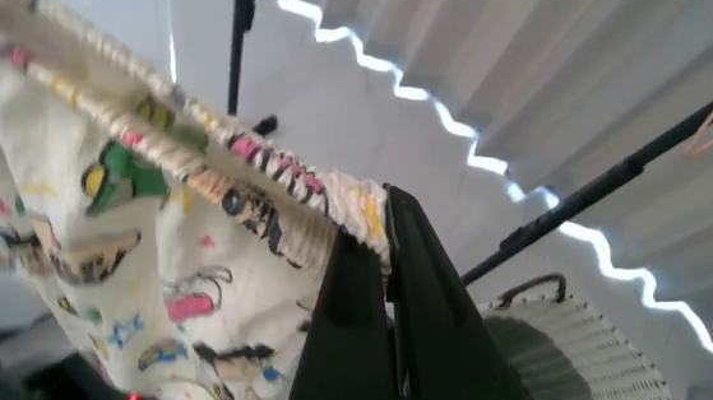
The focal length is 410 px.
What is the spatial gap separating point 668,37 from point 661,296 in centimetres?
83.5

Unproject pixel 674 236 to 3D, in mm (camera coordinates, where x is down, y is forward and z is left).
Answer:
(104, 1183, -909)

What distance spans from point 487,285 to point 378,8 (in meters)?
0.992

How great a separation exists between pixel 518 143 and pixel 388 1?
631 mm

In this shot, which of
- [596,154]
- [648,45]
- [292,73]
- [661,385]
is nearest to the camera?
[661,385]

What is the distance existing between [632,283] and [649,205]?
347mm

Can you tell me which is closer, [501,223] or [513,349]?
[513,349]

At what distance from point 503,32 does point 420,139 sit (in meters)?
0.450

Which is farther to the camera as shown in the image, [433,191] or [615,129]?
[433,191]

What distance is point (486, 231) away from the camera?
1378 mm

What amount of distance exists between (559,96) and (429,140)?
0.459 metres

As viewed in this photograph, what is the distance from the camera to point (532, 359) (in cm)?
95.6

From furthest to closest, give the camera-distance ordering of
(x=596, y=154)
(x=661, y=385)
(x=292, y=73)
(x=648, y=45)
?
(x=292, y=73)
(x=596, y=154)
(x=648, y=45)
(x=661, y=385)

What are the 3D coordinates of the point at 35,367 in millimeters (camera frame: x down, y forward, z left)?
(269, 627, 515)

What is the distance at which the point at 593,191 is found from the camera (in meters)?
0.605

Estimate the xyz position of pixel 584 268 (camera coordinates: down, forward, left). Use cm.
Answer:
(22.7, 137.2, -75.9)

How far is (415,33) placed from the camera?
137.3 cm

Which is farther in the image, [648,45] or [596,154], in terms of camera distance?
[596,154]

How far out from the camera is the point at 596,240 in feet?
4.722

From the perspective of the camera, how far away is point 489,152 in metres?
1.467

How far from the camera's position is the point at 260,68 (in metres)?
1.430

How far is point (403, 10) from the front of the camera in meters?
1.350

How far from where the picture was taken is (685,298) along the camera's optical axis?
1.262 m
